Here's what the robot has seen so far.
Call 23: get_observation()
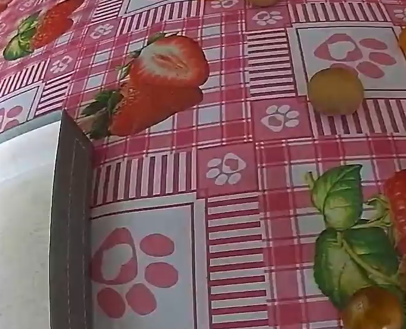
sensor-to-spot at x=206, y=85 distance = 21.7 centimeters
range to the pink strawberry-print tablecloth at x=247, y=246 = 16.0 centimeters
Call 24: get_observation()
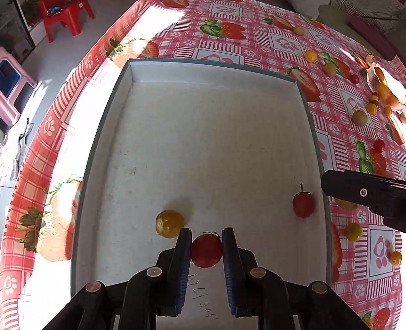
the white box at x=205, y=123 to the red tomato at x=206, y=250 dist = 14.1 centimeters
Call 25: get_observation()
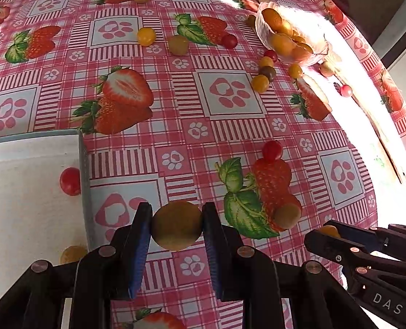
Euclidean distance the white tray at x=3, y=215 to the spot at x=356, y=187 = 39.4 centimeters
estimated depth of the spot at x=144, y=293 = 15.4 centimeters
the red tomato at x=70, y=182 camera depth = 15.4 centimeters
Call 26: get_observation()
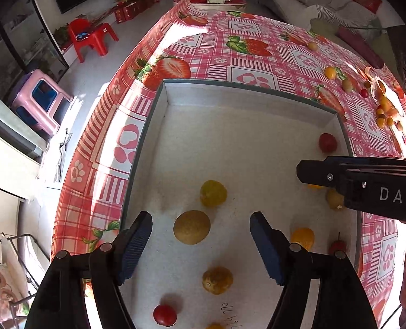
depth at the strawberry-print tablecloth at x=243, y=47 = 24.8 centimeters
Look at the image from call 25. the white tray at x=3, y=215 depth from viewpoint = 13.7 centimeters
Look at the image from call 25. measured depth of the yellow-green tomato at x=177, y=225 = 10.6 centimeters
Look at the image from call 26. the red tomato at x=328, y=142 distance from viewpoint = 15.1 centimeters
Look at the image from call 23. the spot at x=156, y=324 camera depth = 15.2 centimeters
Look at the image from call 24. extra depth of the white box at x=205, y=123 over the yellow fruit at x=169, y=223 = 6.4 centimeters
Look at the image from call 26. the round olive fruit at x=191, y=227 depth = 11.2 centimeters
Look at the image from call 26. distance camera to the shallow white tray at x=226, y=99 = 17.1 centimeters
